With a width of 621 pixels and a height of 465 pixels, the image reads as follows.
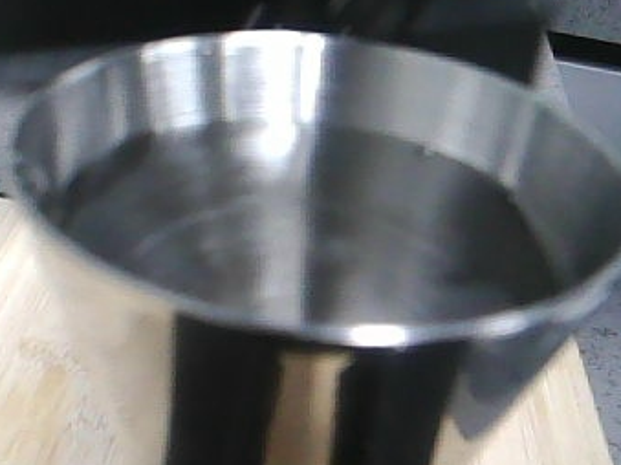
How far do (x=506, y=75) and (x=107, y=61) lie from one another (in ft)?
0.236

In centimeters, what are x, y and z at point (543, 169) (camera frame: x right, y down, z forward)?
(2.2, -0.6, 8.7)

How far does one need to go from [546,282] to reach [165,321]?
4.3 centimetres

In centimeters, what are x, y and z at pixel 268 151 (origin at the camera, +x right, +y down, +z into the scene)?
(-0.4, -0.8, 9.2)

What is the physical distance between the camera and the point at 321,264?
9.4 centimetres

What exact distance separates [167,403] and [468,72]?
48mm

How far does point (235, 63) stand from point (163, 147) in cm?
1.1

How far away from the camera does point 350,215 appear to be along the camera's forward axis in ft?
0.306

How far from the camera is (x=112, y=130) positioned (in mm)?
84

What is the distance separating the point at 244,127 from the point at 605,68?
70.9 centimetres

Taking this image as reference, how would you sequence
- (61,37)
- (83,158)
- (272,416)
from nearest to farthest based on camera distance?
(272,416), (83,158), (61,37)

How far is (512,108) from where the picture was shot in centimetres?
8.9

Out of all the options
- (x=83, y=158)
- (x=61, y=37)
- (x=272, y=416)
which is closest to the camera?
(x=272, y=416)

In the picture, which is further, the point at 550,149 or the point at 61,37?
the point at 61,37

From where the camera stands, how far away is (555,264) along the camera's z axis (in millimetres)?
84

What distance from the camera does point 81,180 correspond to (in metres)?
0.081

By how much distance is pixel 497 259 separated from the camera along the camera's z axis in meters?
0.089

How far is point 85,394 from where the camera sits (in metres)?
0.228

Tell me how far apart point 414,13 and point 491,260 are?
5.5 cm

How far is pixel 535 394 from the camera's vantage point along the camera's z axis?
261 mm

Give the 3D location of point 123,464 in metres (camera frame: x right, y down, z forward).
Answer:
(-0.044, 0.055, 0.211)

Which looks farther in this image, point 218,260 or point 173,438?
point 218,260

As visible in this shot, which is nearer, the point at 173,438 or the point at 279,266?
the point at 173,438
